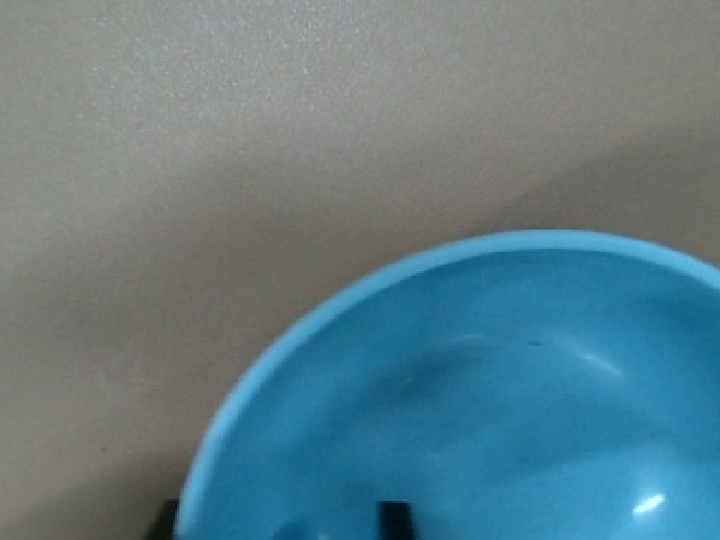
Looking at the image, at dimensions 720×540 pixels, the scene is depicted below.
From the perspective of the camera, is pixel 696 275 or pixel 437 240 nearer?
pixel 696 275

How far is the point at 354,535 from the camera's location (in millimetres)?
174

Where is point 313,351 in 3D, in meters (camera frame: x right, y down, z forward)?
(-0.010, 0.017, 0.148)

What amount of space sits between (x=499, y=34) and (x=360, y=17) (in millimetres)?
33

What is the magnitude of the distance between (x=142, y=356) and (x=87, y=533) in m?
0.051

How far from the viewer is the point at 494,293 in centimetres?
15.9

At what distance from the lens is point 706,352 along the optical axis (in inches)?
5.93

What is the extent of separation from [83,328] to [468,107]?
0.108 metres

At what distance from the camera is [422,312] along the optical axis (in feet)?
0.528

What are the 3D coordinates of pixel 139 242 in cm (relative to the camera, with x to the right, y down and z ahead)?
(-5.4, -0.7, 17.1)

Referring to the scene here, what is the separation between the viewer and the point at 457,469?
0.175 metres

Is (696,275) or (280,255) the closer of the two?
(696,275)

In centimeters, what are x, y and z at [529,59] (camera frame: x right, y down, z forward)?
(4.0, -4.9, 16.9)

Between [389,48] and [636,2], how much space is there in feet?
0.192

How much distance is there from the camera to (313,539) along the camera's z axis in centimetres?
16.9

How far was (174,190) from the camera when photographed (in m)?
0.169

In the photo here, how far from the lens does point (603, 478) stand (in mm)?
173

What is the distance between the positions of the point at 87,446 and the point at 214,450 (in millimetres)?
68

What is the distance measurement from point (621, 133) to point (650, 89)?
0.012 metres

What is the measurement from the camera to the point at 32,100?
0.163m
